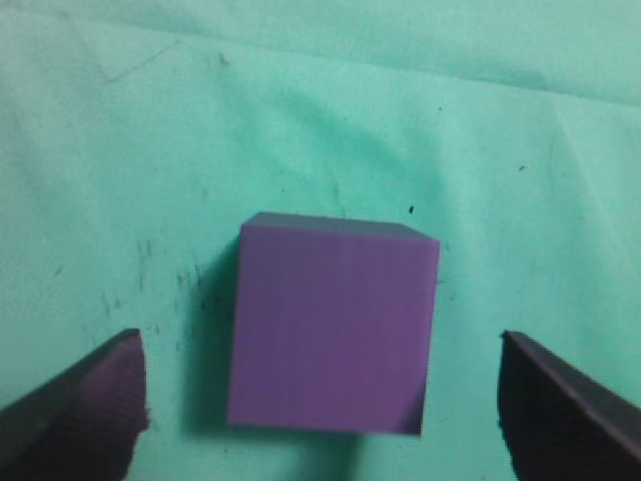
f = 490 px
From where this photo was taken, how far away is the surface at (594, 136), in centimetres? 19.1 cm
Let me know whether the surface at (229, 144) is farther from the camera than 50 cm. nope
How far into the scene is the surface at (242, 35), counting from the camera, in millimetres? 182 mm
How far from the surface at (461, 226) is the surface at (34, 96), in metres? 0.166 m
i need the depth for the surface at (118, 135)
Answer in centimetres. 18.2 cm
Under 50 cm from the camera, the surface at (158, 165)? yep
